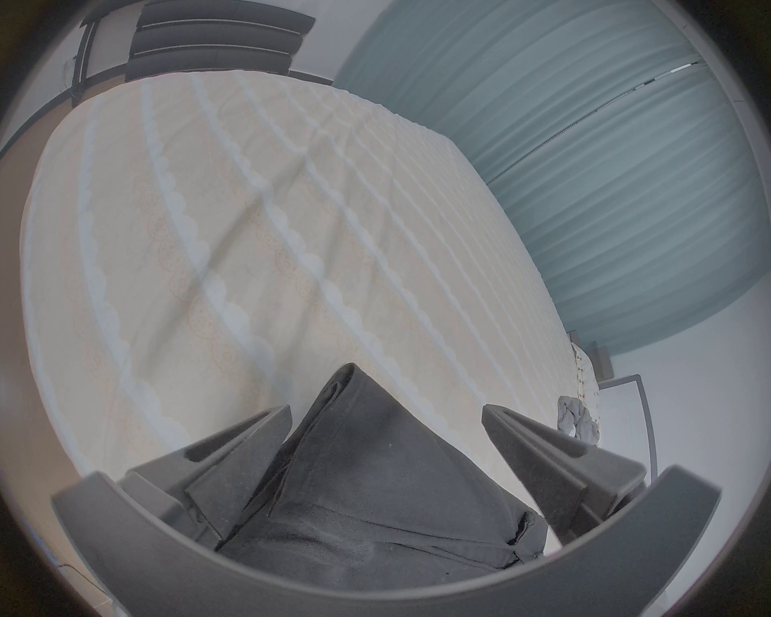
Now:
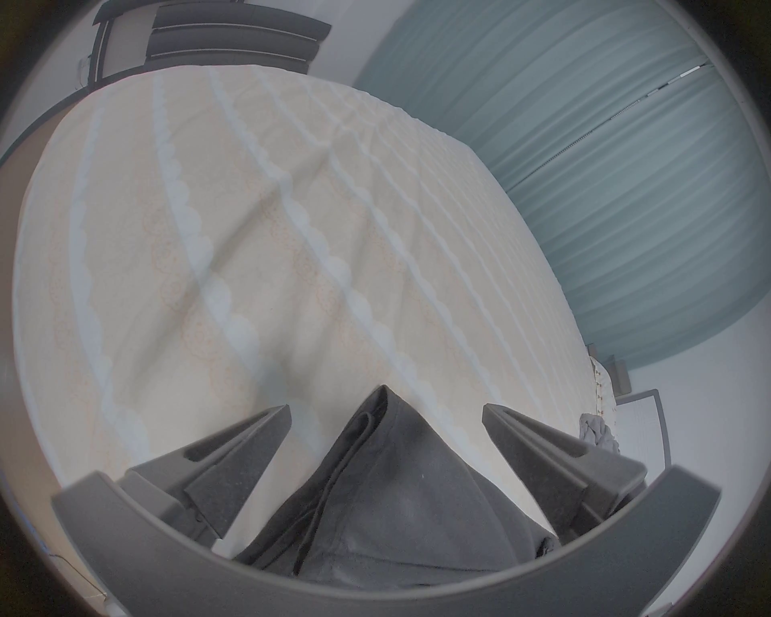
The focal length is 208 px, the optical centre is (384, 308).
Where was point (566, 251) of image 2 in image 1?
[546, 240]
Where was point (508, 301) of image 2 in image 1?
[477, 288]
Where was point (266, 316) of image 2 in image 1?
[255, 304]
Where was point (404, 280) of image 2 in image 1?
[373, 271]
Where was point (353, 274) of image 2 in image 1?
[326, 268]
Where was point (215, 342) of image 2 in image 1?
[215, 325]
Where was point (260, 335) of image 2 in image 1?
[250, 318]
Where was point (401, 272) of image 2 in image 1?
[370, 264]
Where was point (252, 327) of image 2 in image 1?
[244, 313]
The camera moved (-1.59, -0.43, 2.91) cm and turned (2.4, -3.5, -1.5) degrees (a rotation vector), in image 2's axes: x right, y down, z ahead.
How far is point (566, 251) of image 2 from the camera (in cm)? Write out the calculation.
In image 1: (546, 240)
Lens distortion: too large to triangulate
Estimated depth ~ 104.1 cm
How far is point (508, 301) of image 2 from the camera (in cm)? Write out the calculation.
In image 1: (477, 288)
Lens distortion: too large to triangulate
Estimated depth ~ 31.5 cm
